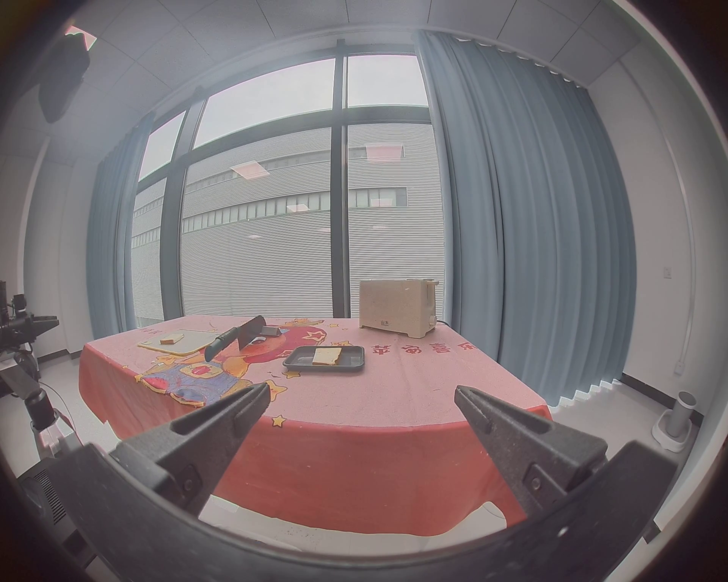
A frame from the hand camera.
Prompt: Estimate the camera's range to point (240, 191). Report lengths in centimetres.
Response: Approximately 114.5 centimetres.

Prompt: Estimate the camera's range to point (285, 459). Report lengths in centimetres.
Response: Approximately 21.0 centimetres.

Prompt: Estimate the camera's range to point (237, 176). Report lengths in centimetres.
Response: Approximately 113.1 centimetres.

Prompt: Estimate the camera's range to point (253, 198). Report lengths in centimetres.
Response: Approximately 114.7 centimetres.

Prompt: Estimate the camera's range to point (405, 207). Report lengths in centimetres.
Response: Approximately 107.2 centimetres.

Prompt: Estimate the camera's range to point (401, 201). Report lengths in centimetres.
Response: Approximately 106.9 centimetres.

